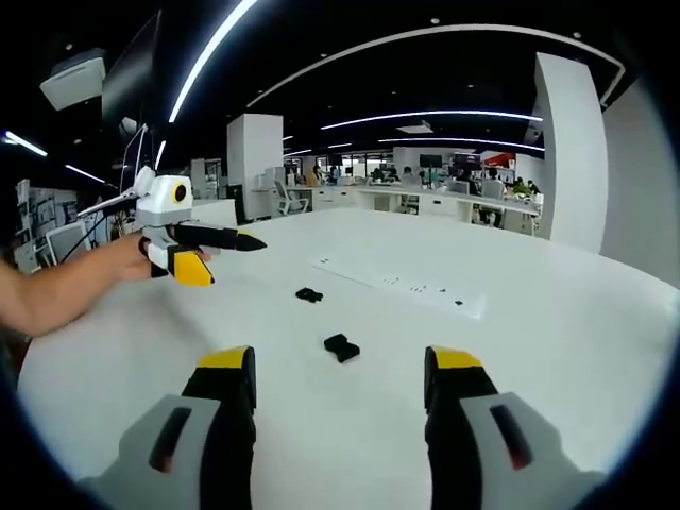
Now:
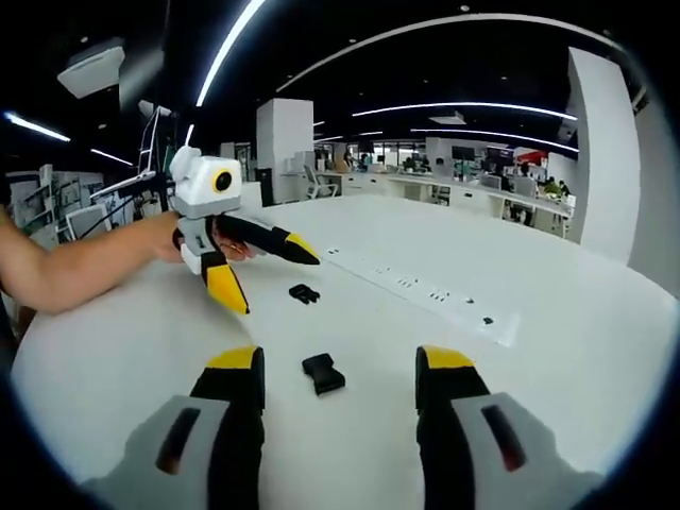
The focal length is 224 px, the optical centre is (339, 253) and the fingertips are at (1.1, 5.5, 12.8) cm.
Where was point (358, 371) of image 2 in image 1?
[354, 357]
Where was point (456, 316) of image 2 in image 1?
[430, 300]
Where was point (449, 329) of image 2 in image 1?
[424, 311]
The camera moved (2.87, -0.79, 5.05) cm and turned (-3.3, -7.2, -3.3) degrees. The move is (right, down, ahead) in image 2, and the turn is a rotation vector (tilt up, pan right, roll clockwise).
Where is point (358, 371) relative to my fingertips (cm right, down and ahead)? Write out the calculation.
In image 1: (354, 357)
Lens distortion: too large to triangulate
Estimated depth ~ 13.5 cm
Right of the camera ~ 1.3 cm
Down from the camera ~ 7.9 cm
From the fingertips = (right, down, depth) - fingertips = (1.3, 7.9, 13.5) - (1.1, 5.5, 12.8) = (0.2, 2.4, 0.7) cm
Between the fingers? no
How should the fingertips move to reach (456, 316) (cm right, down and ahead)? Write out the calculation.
In image 1: (430, 300)
Lens distortion: too large to triangulate
Estimated depth ~ 18.2 cm
Right of the camera ~ 10.9 cm
Down from the camera ~ 5.9 cm
From the fingertips = (right, down, depth) - fingertips = (10.9, 5.9, 18.2) - (1.1, 5.5, 12.8) = (9.8, 0.4, 5.4) cm
Between the fingers? no
